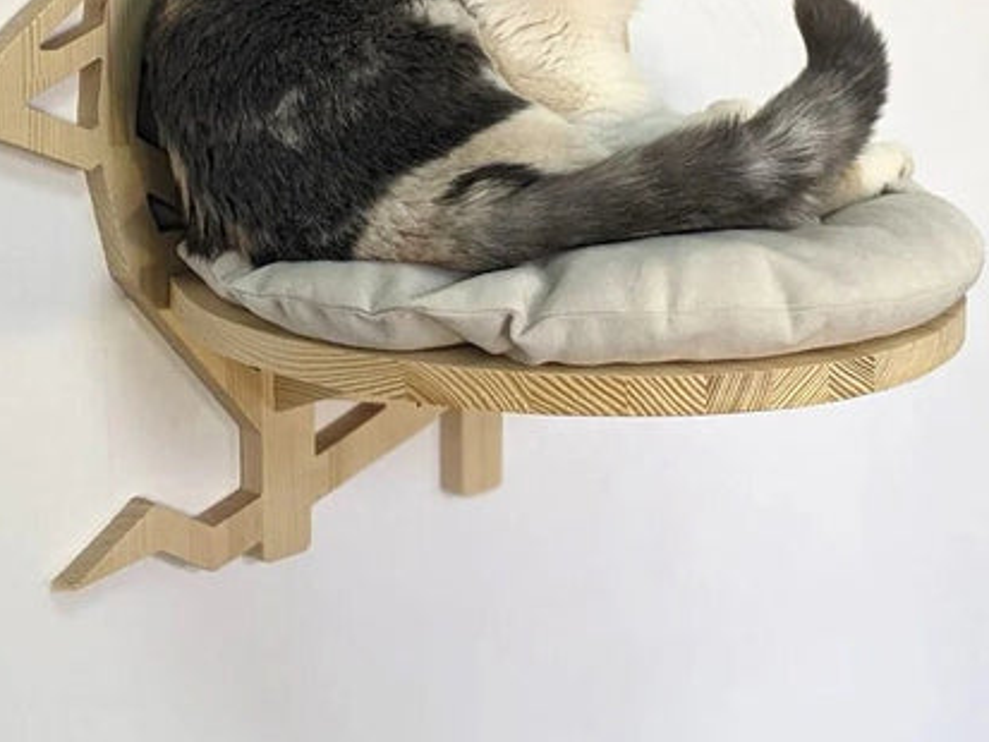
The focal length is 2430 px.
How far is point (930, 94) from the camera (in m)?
1.67
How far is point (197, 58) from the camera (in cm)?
117.8
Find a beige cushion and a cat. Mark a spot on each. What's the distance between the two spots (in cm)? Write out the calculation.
Beige cushion: pixel (640, 288), depth ~ 107.2 cm
Cat: pixel (494, 29), depth ~ 123.4 cm
Offset across the image ~ 13.6 cm
Depth offset = 123.4 - 107.2 = 16.2 cm
Distance = sqrt(offset across the image**2 + depth offset**2) = sqrt(13.6**2 + 16.2**2) = 21.2 cm
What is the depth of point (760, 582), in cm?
164.1
